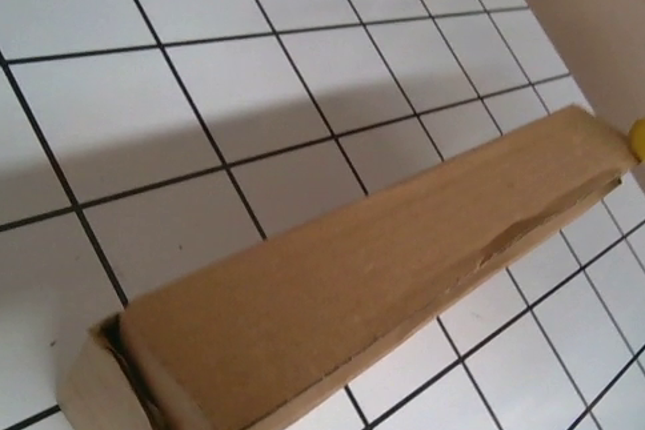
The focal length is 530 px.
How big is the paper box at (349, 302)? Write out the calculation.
True span ≈ 29.0 cm
Opposite edges: (73, 427), (620, 180)
Span in pixels = sqrt((620 - 73)^2 + (427 - 180)^2) = 600 px
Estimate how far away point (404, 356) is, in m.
0.378
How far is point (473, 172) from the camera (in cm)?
21.9
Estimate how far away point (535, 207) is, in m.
0.221
